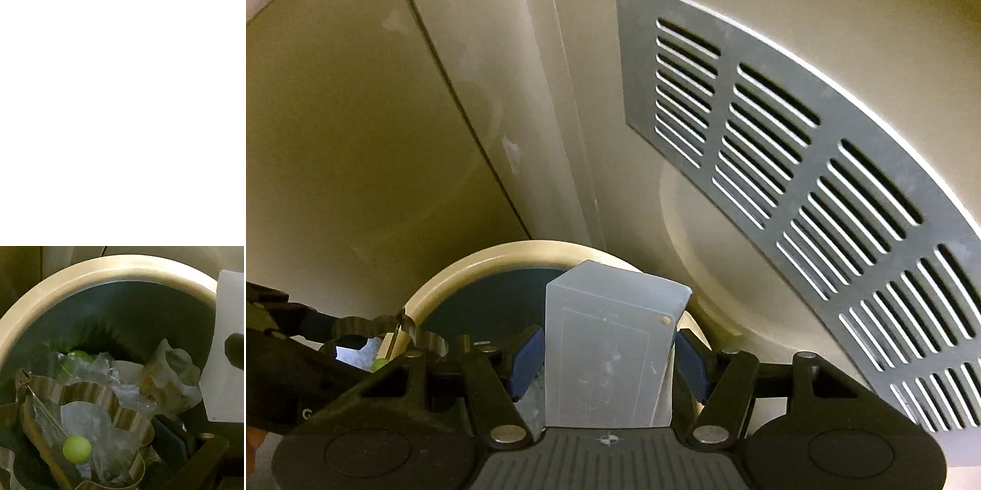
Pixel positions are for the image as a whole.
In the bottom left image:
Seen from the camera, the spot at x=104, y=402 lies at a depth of 16.8 centimetres.
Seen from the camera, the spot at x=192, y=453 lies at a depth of 10.4 centimetres.
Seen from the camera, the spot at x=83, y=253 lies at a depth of 38.7 centimetres.
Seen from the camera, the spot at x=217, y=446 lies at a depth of 9.5 centimetres.
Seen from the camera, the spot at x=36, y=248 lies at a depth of 26.0 centimetres.
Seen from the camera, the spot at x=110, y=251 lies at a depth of 35.5 centimetres.
